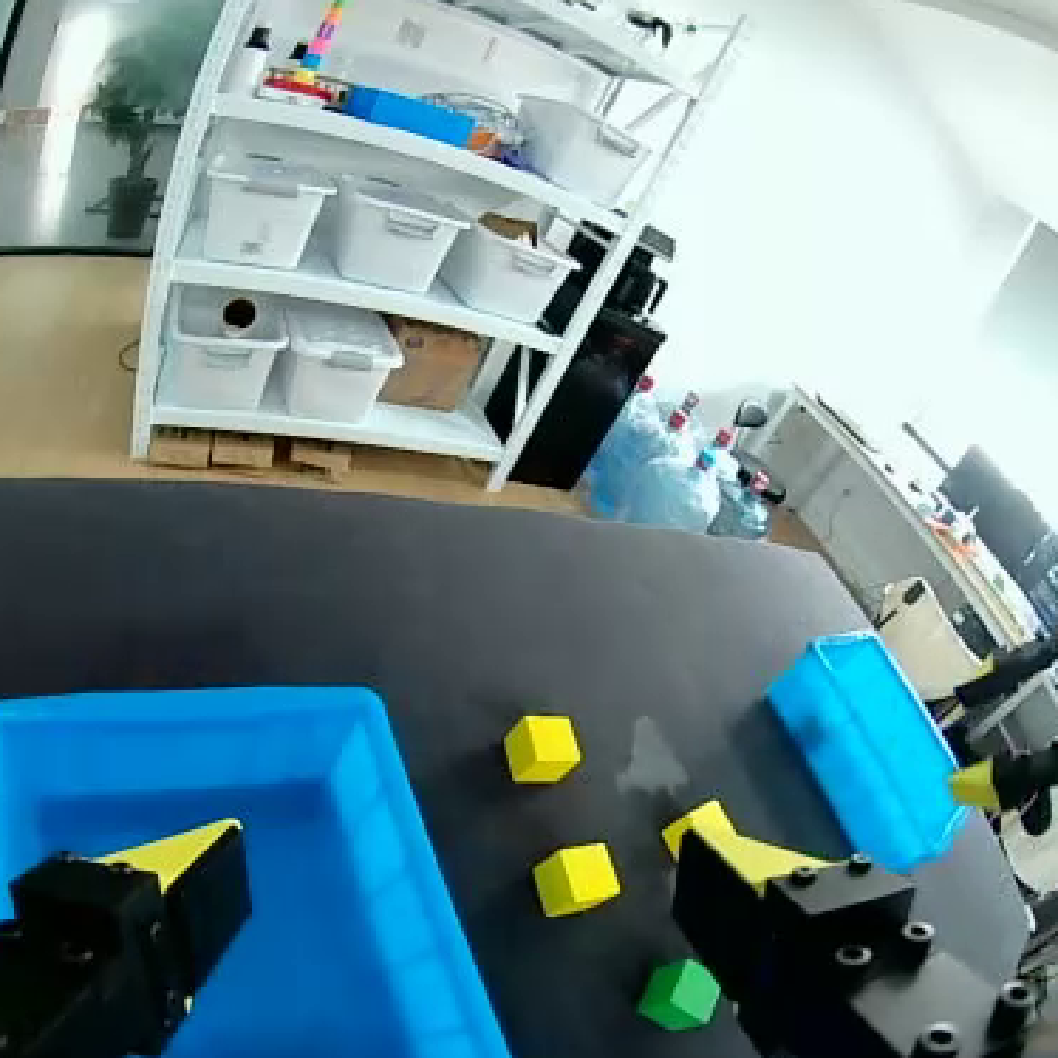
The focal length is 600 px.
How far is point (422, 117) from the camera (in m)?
0.958
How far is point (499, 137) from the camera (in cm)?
110.8
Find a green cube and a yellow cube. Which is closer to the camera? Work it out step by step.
Green cube: pixel (680, 997), depth ~ 24.5 cm
Yellow cube: pixel (541, 742), depth ~ 32.7 cm
Comparison: 24.5 < 32.7
Closer: green cube
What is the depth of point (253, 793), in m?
0.266
